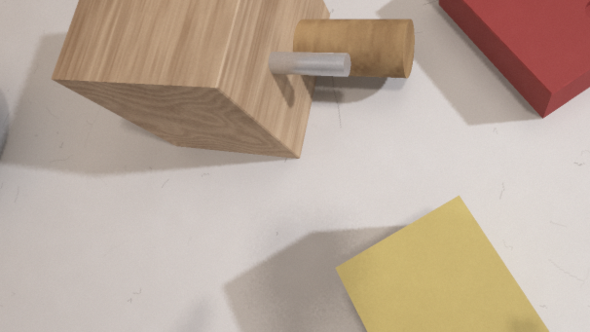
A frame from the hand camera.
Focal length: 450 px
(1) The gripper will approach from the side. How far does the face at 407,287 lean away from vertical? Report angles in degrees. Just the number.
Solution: 90
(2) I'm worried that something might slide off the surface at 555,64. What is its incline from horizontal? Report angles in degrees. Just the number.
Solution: 0
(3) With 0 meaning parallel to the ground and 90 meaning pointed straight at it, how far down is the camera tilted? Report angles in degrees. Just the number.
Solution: 62
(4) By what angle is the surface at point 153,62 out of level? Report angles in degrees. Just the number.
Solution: 0
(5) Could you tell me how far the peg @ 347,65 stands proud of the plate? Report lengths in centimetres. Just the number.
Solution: 3
